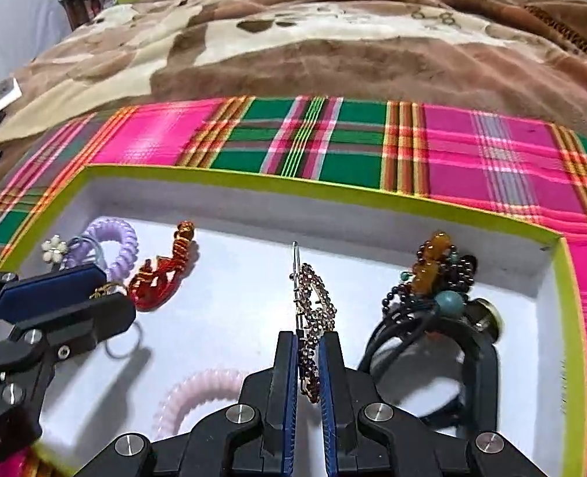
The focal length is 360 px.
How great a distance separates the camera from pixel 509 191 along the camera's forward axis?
194mm

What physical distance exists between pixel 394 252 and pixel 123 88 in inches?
21.91

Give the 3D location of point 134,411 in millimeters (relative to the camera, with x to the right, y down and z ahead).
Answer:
(-70, 74, 131)

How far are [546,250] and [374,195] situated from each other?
0.087 metres

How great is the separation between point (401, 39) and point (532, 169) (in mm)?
428

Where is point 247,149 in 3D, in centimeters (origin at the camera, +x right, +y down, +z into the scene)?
(-3.3, -6.3, 24.6)

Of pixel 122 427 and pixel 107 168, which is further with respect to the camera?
pixel 107 168

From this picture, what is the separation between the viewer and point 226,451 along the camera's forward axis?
6.6 centimetres

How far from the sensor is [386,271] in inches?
6.48

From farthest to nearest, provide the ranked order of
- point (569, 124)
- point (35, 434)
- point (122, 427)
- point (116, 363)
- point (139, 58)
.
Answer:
1. point (139, 58)
2. point (569, 124)
3. point (116, 363)
4. point (122, 427)
5. point (35, 434)

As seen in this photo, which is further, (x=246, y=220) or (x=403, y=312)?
(x=246, y=220)

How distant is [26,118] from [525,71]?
2.903 feet

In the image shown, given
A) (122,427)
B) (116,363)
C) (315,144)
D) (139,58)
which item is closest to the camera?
(122,427)

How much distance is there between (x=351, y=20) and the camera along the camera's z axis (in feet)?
1.981

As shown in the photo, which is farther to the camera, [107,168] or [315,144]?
[315,144]

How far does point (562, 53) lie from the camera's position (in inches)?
18.70

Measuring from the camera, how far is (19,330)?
9.6 centimetres

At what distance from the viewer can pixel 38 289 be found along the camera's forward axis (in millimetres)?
127

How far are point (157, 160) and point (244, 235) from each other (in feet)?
0.384

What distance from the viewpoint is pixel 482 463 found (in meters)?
0.056

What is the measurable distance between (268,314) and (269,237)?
0.045 meters

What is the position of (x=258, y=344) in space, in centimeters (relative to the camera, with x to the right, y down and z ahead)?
(-1.5, 4.5, 14.8)

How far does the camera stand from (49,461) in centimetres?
11.3
